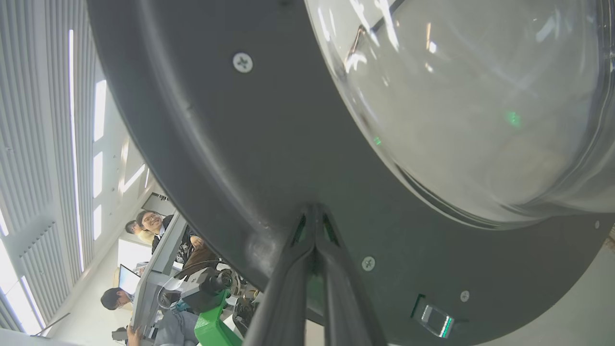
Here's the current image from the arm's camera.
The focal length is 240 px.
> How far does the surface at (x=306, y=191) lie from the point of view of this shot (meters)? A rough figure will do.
0.11 meters
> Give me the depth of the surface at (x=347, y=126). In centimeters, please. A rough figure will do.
12 centimeters
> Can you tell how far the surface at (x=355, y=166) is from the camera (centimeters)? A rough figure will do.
12 centimeters
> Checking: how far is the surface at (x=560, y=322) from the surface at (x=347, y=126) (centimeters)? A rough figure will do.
54 centimeters
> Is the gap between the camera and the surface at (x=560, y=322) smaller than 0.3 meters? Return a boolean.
false
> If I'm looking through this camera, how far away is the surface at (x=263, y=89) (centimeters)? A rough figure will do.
10 centimeters
